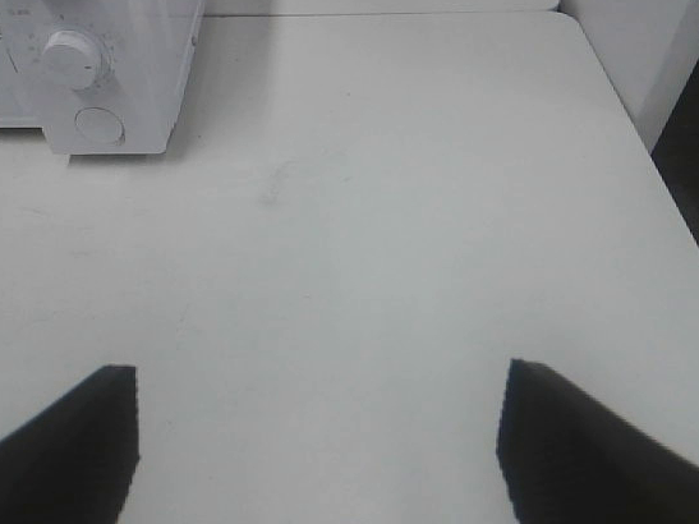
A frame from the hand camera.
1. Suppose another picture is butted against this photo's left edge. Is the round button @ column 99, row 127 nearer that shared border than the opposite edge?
Yes
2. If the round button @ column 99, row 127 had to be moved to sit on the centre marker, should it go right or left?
Right
